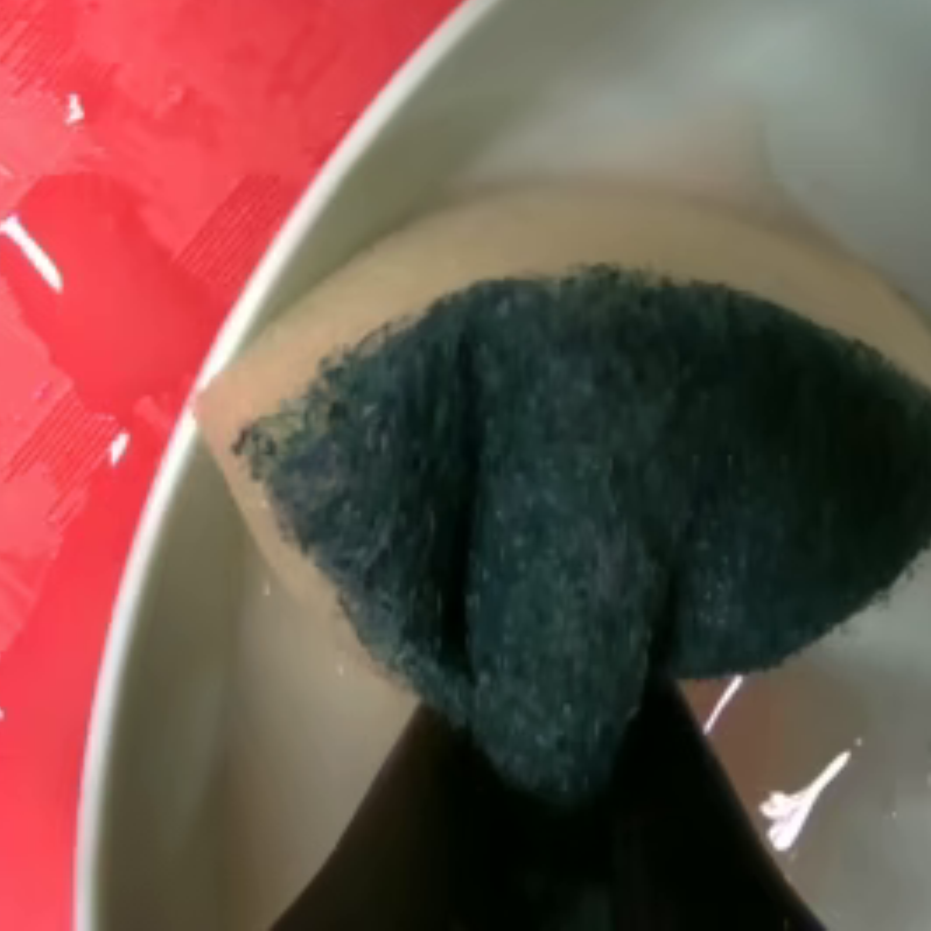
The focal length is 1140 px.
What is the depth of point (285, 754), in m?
0.100
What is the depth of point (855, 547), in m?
0.087
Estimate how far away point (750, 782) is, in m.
0.104
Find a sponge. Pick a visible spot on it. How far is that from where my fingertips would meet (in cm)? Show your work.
Where the fingertips would meet: at (552, 703), depth ~ 9.5 cm
Sponge: at (586, 428), depth ~ 7.5 cm
Ahead = object depth - fingertip depth = 7.5 - 9.5 = -2.0 cm
Right of the fingertips ~ 0.2 cm
Down from the fingertips ~ -2.5 cm
Total distance = sqrt(ahead**2 + right**2 + down**2) = sqrt((-2.0)**2 + 0.2**2 + (-2.5)**2) = 3.2 cm
